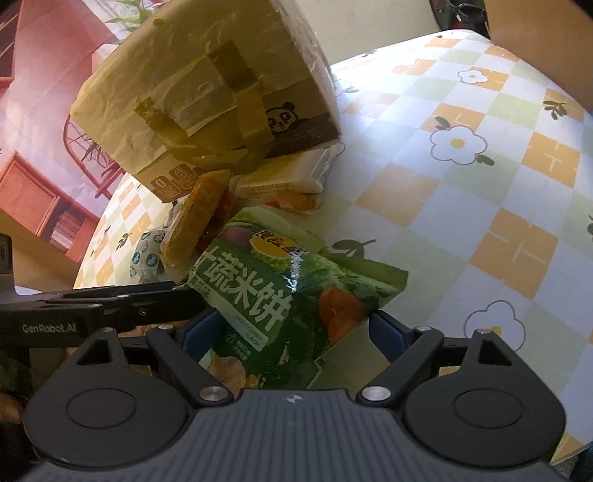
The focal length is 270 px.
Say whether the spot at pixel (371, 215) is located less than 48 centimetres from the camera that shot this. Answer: yes
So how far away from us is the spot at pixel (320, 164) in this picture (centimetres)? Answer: I'd estimate 25.2 centimetres.
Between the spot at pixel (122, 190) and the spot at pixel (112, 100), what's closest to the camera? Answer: The spot at pixel (112, 100).
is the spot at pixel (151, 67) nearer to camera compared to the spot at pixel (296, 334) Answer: no
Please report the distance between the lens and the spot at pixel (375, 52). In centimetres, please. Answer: The spot at pixel (375, 52) sits about 38.0 centimetres away.
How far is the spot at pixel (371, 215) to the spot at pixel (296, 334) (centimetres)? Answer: It comes to 13.6 centimetres.
